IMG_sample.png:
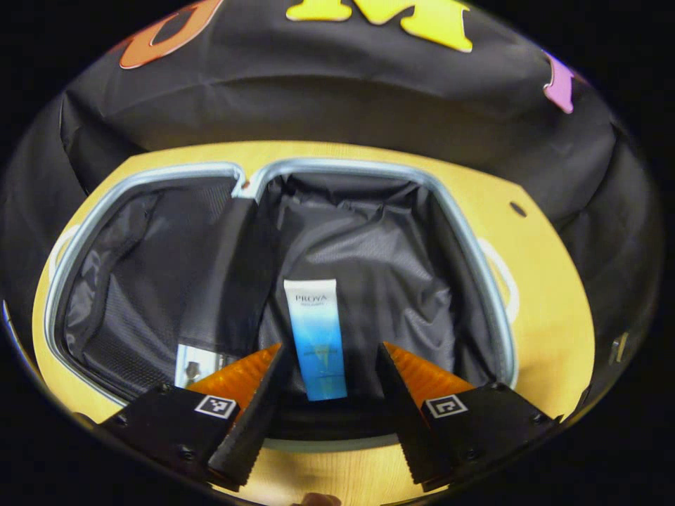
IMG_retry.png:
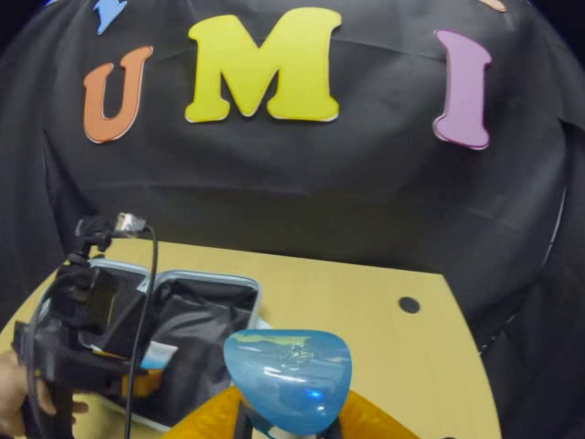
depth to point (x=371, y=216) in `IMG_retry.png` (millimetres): 740
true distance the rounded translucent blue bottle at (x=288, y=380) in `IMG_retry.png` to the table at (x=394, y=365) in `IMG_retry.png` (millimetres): 463
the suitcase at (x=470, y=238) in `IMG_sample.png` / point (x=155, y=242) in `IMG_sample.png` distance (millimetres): 321
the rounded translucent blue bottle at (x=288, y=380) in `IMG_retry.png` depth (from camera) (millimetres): 87
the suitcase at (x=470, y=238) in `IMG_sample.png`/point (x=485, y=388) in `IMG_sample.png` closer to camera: point (x=485, y=388) in `IMG_sample.png`
